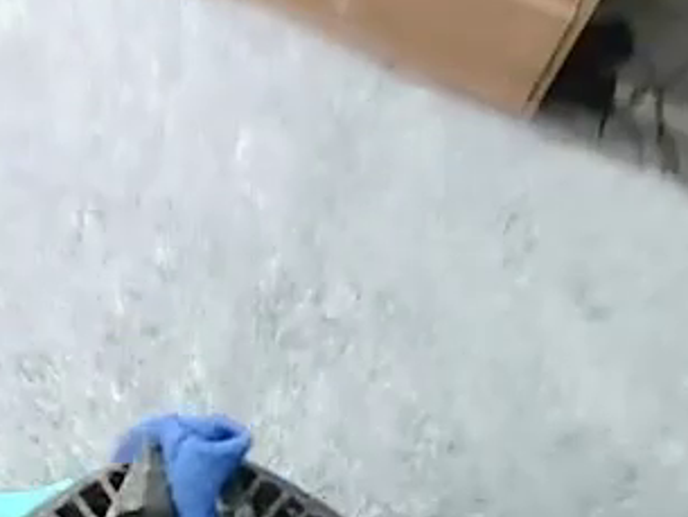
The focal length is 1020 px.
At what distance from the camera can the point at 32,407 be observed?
345 mm

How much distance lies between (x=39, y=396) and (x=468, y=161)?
0.642ft

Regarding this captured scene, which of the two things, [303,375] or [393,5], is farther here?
[393,5]

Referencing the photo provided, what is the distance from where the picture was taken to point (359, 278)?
1.291 feet

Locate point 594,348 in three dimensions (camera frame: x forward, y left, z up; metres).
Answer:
(0.402, -0.094, -0.034)

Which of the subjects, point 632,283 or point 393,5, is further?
point 393,5

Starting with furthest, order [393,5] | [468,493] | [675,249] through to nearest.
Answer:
1. [393,5]
2. [675,249]
3. [468,493]

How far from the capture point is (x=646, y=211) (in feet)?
1.42

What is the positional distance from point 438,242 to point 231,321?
3.53 inches

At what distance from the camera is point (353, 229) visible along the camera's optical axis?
0.40 metres

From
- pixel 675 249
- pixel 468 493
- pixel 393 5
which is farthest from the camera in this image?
pixel 393 5

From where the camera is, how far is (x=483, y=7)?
3.964 ft

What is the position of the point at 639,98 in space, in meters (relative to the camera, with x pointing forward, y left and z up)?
(1.431, -0.390, 0.213)

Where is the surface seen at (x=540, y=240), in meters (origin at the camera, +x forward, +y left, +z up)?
(0.418, -0.077, 0.007)

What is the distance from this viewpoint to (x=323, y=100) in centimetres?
42.6

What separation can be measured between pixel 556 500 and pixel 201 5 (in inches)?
9.56

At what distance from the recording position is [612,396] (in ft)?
1.29

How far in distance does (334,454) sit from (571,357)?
100mm

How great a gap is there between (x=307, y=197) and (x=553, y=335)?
107 millimetres

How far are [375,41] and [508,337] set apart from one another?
0.95m

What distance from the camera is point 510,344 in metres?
0.40

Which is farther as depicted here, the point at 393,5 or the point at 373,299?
the point at 393,5

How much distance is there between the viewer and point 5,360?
1.148 feet
